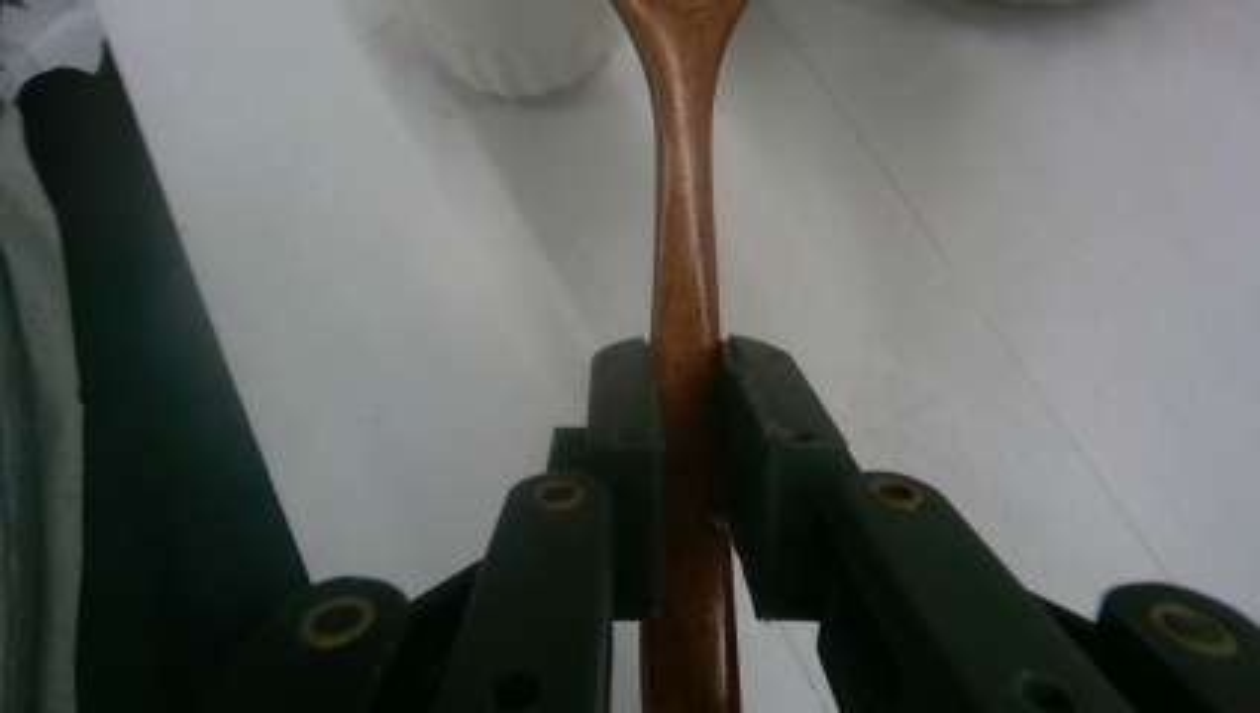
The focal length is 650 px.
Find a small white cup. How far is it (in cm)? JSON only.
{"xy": [521, 49], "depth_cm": 17.7}
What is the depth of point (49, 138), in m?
0.290
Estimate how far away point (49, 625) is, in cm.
24.7
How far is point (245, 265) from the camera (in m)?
0.200
